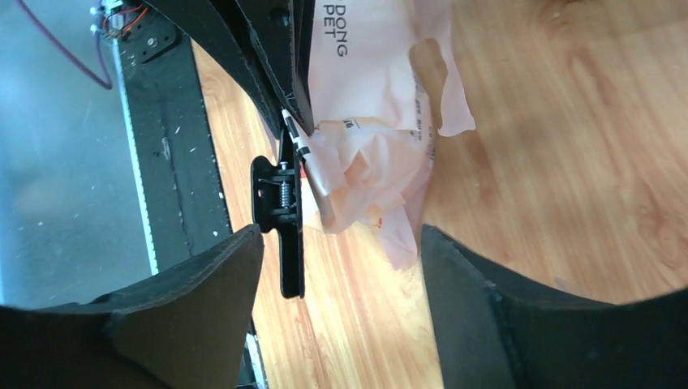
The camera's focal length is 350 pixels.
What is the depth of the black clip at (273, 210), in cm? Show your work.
Actual span ≈ 2.1 cm
Edge pixels: (252, 211), (301, 209)
Apparent span = √((301 - 252)² + (211 - 209)²) = 49 px
Depth = focal length · actual span / apparent span = 350 · 2.1 / 49 = 15.0 cm
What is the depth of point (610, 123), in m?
0.260
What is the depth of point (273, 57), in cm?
13.8
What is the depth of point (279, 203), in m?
0.156
